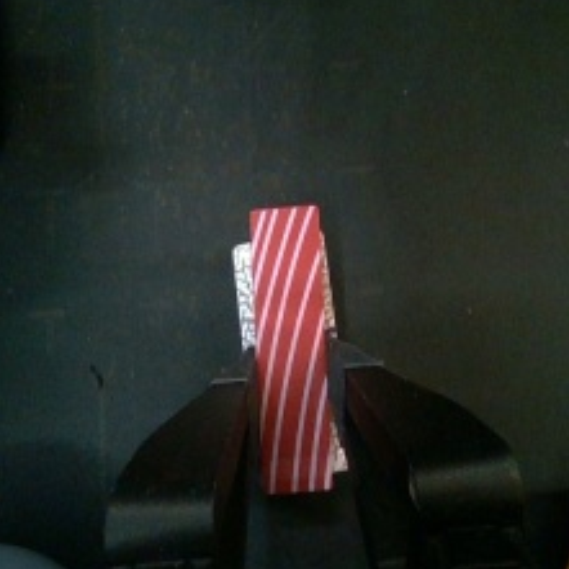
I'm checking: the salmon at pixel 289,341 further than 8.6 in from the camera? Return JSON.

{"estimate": false}

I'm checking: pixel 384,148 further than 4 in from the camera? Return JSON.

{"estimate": true}

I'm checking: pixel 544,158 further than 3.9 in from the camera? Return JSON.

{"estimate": true}

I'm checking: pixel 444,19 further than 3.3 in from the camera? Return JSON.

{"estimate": true}

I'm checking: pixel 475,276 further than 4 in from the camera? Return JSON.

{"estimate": true}

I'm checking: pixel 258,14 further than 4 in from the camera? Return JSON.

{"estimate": true}

